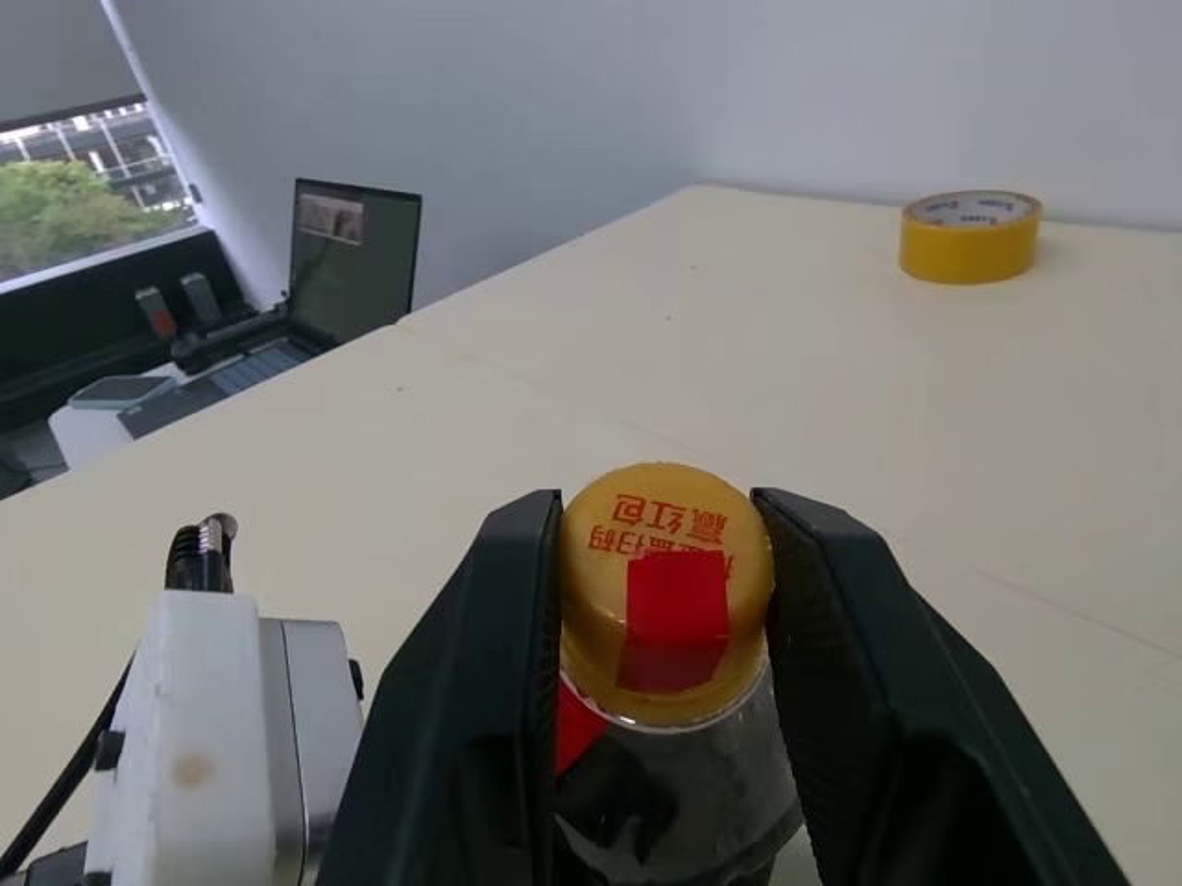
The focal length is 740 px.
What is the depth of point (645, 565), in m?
0.084
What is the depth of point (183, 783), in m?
0.092
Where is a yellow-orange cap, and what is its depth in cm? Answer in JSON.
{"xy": [662, 617], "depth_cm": 8.0}
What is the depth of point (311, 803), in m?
0.099
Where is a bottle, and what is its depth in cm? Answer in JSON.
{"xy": [634, 563], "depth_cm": 8.4}
